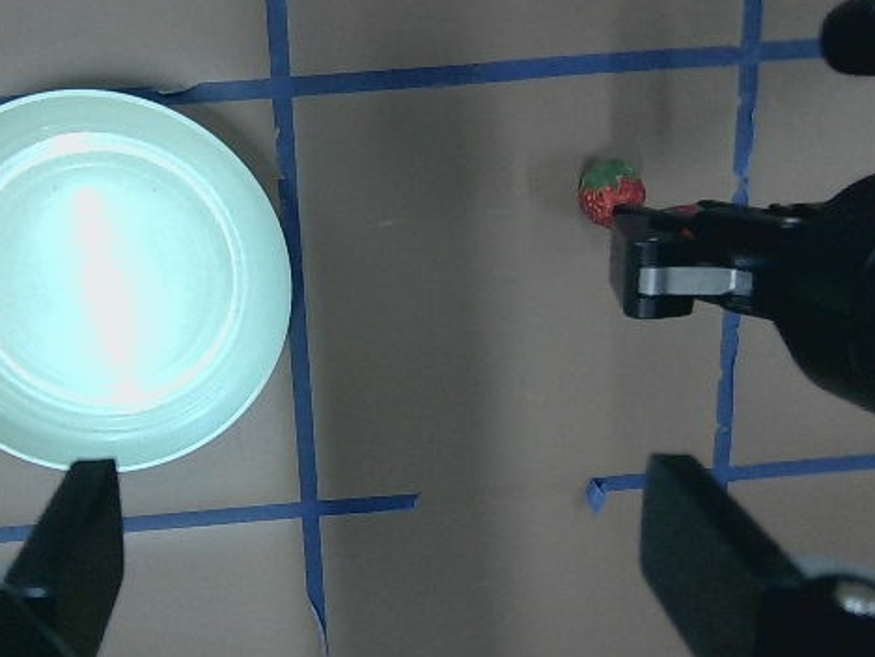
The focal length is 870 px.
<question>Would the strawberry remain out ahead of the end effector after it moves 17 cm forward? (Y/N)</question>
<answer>Y</answer>
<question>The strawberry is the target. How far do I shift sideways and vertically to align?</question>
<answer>12.7 cm to the right / 2.4 cm up</answer>
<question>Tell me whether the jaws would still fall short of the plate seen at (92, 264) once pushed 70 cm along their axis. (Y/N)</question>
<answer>N</answer>
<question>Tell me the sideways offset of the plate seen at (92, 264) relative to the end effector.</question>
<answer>13.4 cm to the left</answer>
